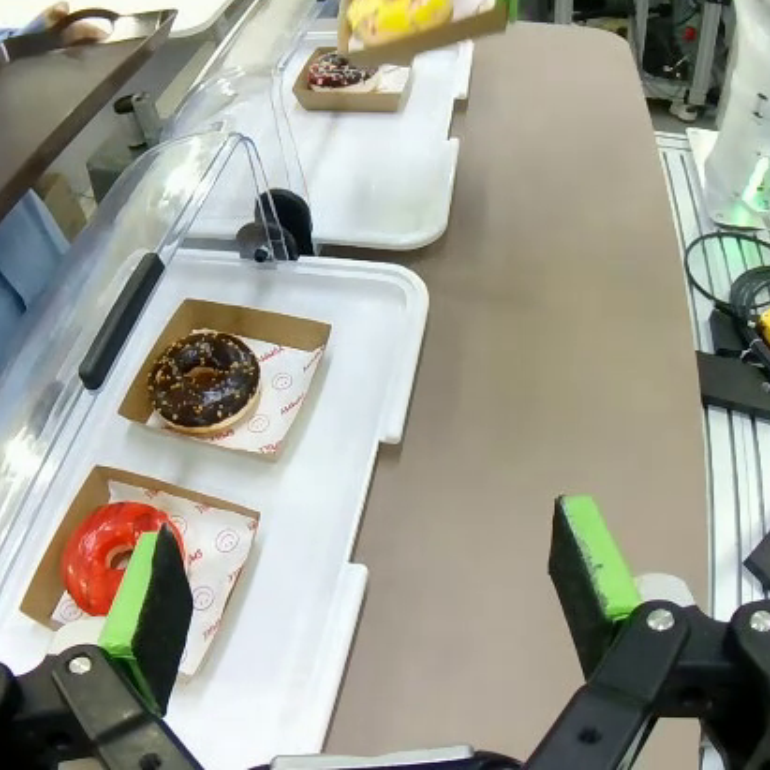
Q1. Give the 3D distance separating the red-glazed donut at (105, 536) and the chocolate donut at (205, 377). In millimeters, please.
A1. 155mm

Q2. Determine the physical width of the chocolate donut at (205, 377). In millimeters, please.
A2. 89mm

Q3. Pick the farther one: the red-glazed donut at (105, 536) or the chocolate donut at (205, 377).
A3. The chocolate donut

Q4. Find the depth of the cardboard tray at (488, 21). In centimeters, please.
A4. 47.1cm

